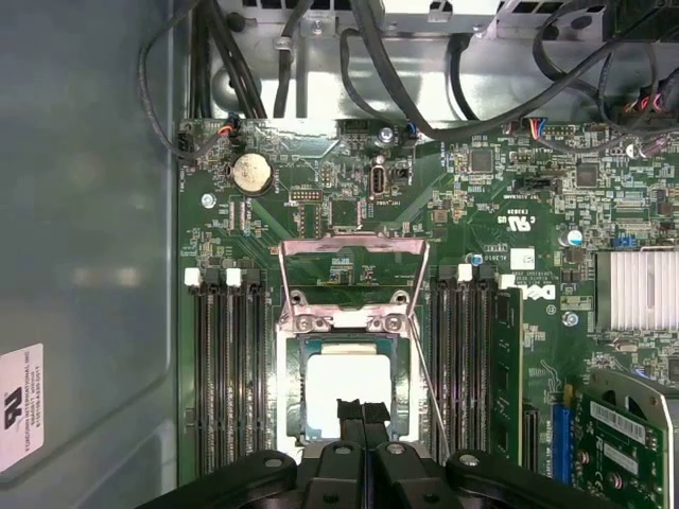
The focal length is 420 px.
Give me the range from the camera to point (62, 337).

13.2 cm

Checking: how far is the pale silver-white square cpu at (347, 384) from my camera right now?

21.7 cm

Say the depth of the green circuit board at (499, 191).

22.8 cm

